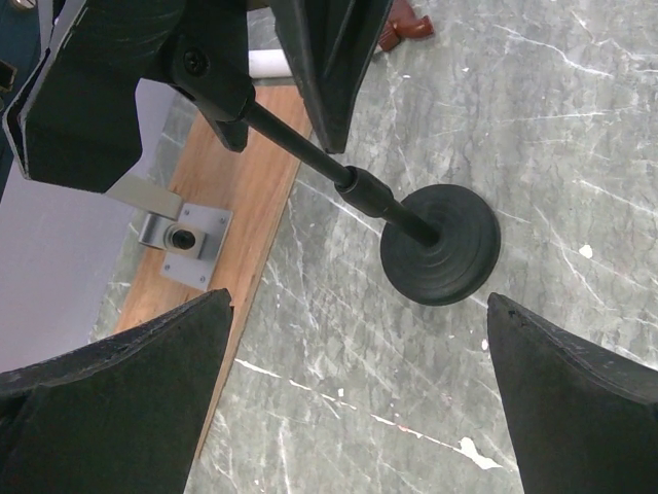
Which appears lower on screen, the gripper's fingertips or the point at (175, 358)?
the point at (175, 358)
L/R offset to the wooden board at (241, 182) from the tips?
162 mm left
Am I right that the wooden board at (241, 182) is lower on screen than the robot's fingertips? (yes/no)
no
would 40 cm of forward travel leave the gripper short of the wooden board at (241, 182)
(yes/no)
no
